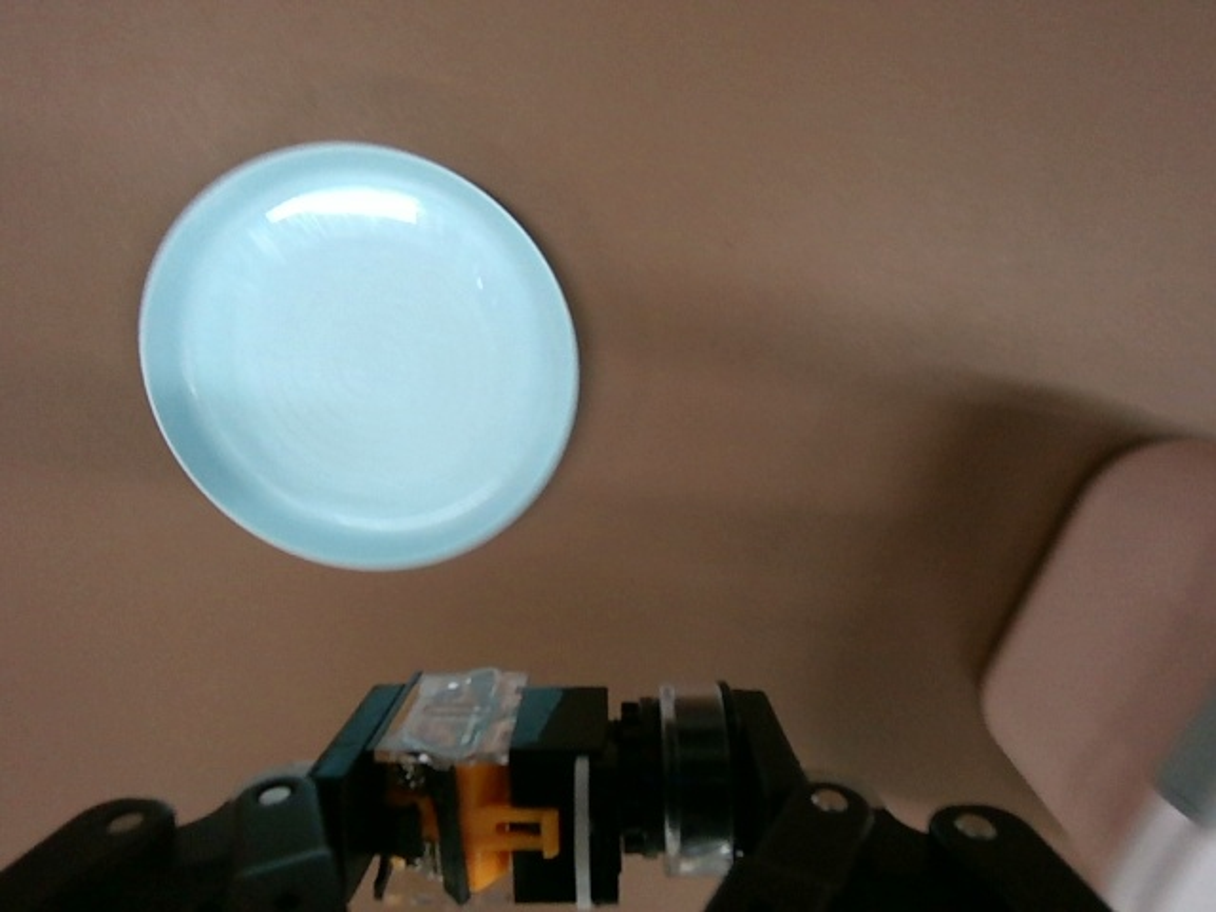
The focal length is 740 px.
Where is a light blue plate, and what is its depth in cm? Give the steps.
Location: (361, 352)
Endpoints: (141, 357), (576, 357)
Size in pixels = 576 - 141 = 435 px
Physical size ≈ 18.6 cm
Distance from the camera = focal length * physical size / size in pixels = 740 * 18.6 / 435 = 31.6 cm
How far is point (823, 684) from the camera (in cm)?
41.6
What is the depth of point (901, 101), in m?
0.328
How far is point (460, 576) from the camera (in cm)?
37.4
